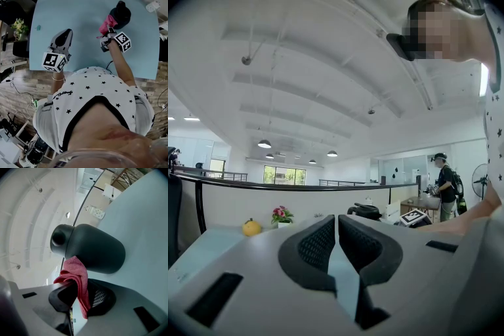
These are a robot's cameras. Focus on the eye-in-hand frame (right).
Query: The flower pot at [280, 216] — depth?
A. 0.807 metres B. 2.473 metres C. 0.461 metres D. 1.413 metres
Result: C. 0.461 metres
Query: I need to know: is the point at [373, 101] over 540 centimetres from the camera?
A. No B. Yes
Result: A. No
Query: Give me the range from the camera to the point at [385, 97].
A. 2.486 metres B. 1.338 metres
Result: A. 2.486 metres
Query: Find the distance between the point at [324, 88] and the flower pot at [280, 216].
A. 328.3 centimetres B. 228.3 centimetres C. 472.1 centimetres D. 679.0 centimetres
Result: A. 328.3 centimetres
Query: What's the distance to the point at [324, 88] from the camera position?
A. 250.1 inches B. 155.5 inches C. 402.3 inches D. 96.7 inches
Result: D. 96.7 inches
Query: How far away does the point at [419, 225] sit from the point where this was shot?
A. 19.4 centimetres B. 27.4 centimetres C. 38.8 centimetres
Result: A. 19.4 centimetres
